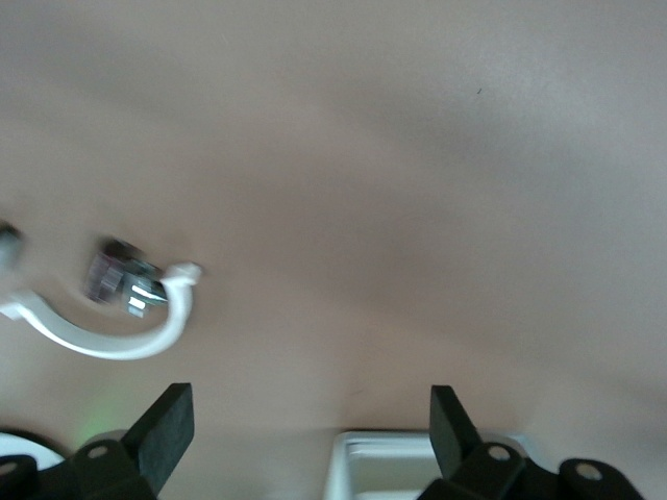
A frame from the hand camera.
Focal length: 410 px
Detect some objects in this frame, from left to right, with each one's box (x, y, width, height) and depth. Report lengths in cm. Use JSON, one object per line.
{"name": "white curved handle", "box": [0, 262, 201, 98], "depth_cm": 39.8}
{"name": "white plastic tray", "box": [323, 431, 212, 69], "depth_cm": 55.0}

